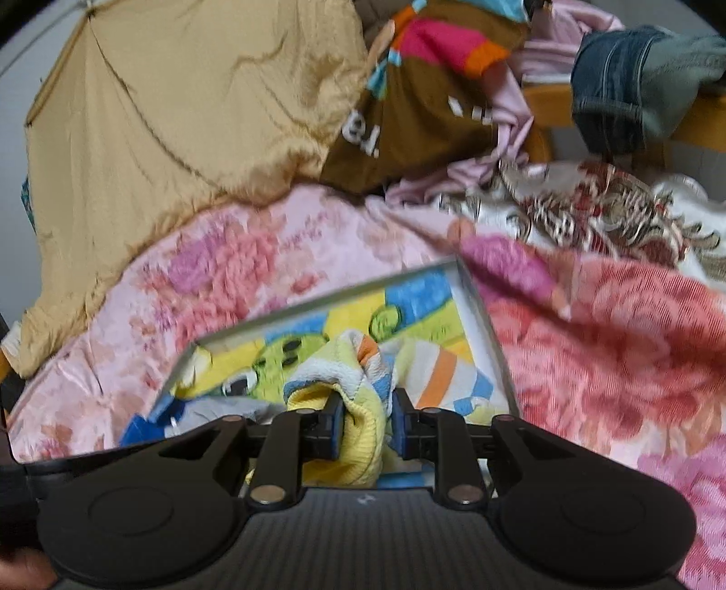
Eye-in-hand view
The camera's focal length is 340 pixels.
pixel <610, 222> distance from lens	8.1in
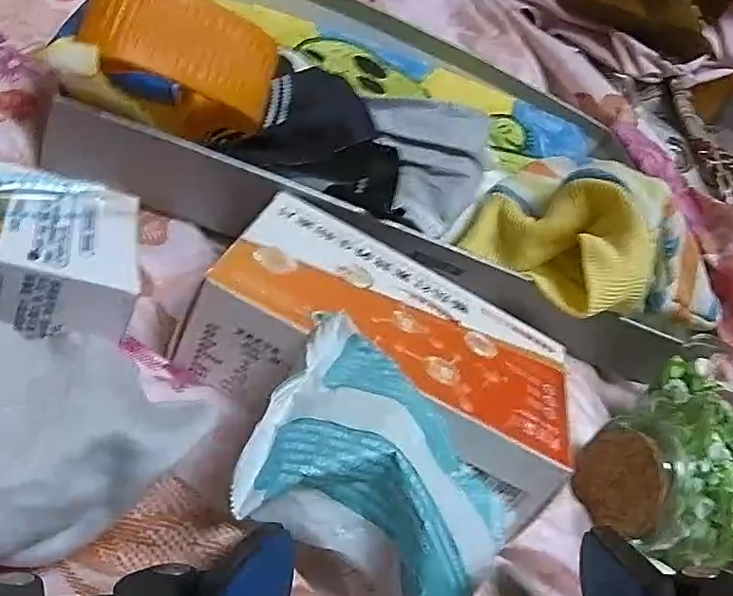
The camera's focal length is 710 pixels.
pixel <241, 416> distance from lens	8.1in
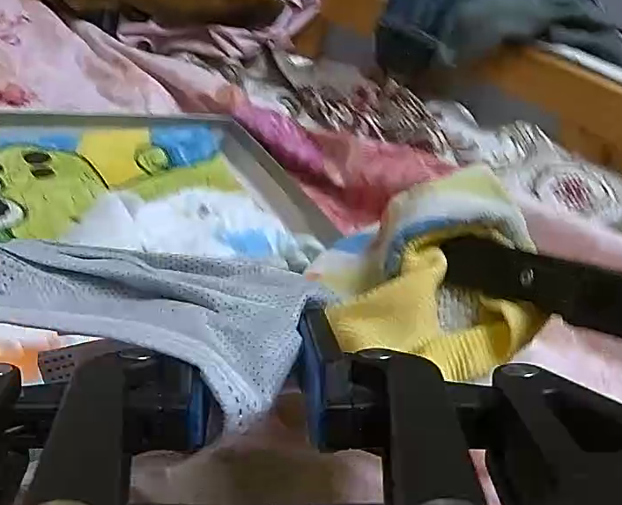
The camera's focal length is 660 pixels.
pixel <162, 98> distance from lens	27.4in
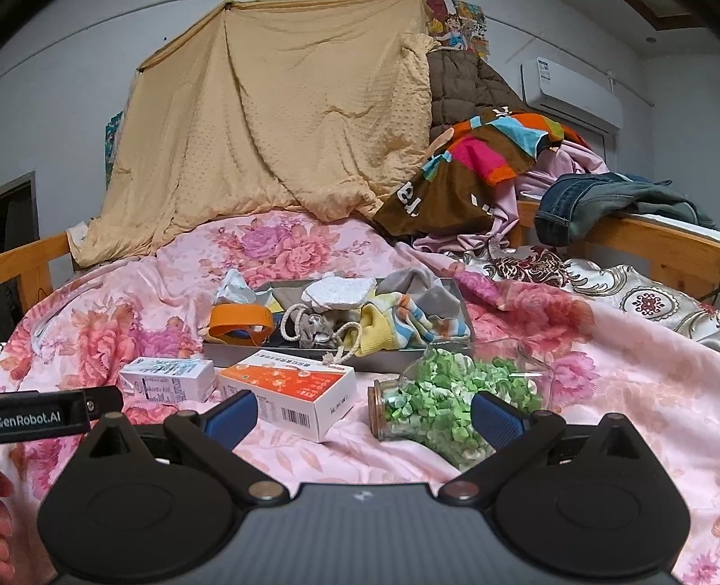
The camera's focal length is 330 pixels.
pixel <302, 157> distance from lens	39.4in
